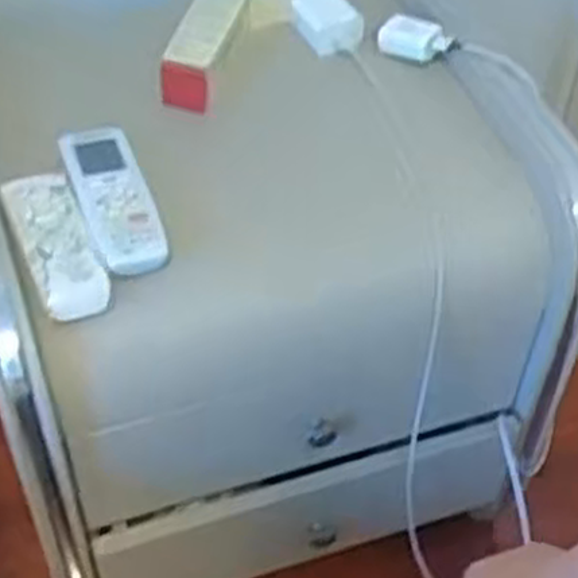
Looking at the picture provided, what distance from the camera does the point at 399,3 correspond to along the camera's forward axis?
109.2 cm

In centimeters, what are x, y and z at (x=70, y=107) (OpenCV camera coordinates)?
(-20.0, -16.6, 99.3)

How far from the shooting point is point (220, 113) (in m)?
0.908

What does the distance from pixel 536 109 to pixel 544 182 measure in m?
0.062

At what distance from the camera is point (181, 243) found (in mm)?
900

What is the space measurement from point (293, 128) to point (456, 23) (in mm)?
281

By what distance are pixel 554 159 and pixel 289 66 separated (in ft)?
0.795

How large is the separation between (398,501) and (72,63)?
0.507 metres

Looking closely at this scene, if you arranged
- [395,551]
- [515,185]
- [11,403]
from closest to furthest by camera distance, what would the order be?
[11,403]
[515,185]
[395,551]

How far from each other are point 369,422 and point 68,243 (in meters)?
0.316

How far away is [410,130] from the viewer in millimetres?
926

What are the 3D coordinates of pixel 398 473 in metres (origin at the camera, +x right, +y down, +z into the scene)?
(0.100, 0.168, 0.945)

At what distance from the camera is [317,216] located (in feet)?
3.010

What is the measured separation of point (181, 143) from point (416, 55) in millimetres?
228

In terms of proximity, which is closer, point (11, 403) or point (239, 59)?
point (11, 403)

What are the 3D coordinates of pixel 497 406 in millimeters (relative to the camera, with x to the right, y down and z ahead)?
(194, 108, 964)

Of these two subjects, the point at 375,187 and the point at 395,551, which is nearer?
the point at 375,187

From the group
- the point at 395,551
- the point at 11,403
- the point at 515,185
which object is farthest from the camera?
the point at 395,551

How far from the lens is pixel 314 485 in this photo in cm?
92.3

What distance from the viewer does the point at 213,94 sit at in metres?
0.906

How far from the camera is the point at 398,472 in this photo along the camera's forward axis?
0.943 meters

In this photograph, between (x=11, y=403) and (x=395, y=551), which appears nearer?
(x=11, y=403)

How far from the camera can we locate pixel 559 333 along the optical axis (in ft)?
2.965
